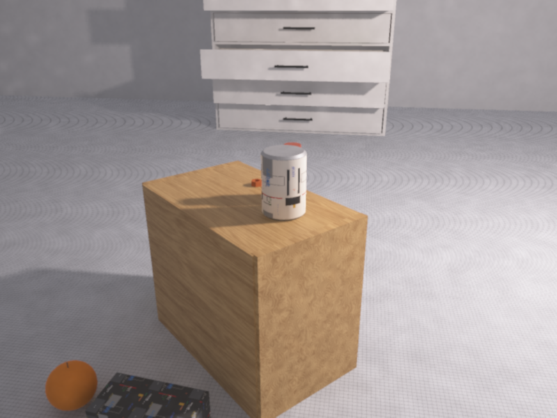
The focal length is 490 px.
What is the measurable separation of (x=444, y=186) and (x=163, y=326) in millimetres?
1225

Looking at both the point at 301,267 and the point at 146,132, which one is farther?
the point at 146,132

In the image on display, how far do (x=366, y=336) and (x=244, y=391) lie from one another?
0.322 meters

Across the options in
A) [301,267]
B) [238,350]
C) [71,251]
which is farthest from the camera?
[71,251]

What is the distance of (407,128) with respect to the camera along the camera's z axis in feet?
8.755

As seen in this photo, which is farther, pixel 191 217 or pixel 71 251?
pixel 71 251

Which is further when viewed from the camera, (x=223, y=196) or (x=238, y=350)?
(x=223, y=196)

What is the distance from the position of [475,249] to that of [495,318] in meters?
0.335

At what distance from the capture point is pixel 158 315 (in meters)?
1.086

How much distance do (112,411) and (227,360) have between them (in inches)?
7.81

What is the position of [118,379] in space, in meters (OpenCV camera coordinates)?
(-0.272, 0.289, 0.833)

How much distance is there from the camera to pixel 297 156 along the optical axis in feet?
2.519

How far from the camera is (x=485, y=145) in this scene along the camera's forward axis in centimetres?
236.4

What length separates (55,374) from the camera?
0.831 meters

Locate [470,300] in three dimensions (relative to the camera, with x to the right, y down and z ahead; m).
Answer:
(0.453, 0.216, 1.158)

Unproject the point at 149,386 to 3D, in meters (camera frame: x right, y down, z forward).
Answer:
(-0.215, 0.296, 0.816)

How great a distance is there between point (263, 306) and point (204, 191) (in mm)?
292

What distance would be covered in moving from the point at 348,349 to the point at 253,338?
0.238 meters

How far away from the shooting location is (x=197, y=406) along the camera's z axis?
77.7cm

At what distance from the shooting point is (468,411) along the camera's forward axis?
0.849 meters

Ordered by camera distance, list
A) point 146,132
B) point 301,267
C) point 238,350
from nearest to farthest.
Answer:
point 301,267 → point 238,350 → point 146,132

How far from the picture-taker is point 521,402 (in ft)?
2.846

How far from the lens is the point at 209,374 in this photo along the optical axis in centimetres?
93.3
